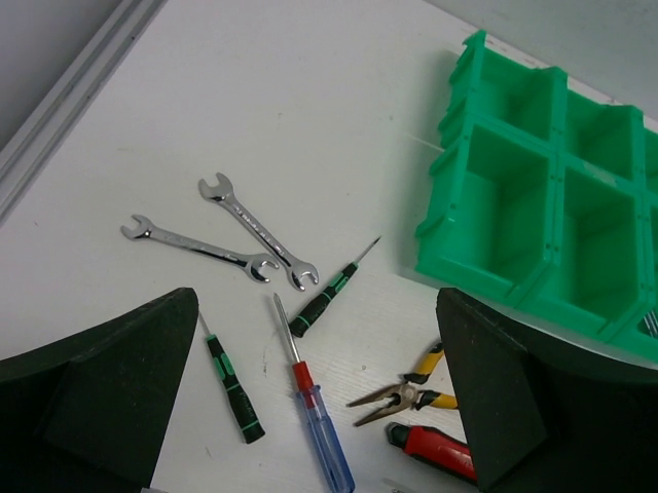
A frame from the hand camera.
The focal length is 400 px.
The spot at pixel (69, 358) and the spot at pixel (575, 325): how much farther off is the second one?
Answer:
Just about 35.4 cm.
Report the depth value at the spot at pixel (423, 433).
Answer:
Approximately 37.0 cm.
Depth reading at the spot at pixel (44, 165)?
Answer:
That's 37.4 cm.
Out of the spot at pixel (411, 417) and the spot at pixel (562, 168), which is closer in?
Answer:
The spot at pixel (411, 417), by the look of it.
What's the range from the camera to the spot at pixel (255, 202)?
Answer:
Roughly 41.7 cm from the viewpoint.
